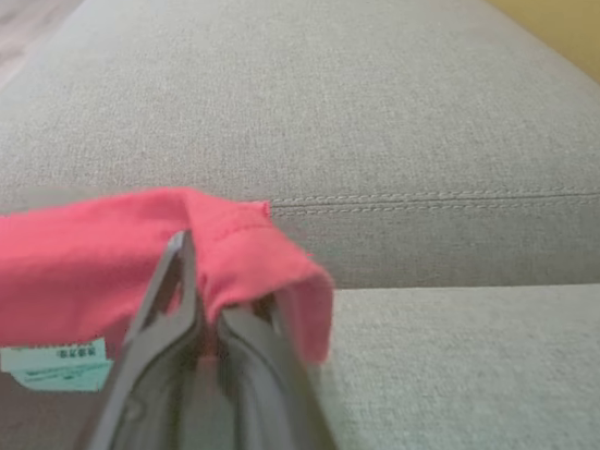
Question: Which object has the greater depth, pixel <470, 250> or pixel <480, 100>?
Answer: pixel <480, 100>

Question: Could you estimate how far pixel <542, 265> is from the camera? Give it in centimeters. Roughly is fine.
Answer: roughly 35 centimetres

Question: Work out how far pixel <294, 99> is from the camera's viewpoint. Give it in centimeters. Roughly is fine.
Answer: roughly 40 centimetres

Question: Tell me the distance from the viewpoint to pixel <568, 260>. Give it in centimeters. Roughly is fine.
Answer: roughly 36 centimetres

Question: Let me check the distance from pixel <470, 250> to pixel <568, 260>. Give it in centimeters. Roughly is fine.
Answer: roughly 6 centimetres

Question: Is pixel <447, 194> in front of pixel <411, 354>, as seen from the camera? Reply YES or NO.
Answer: NO

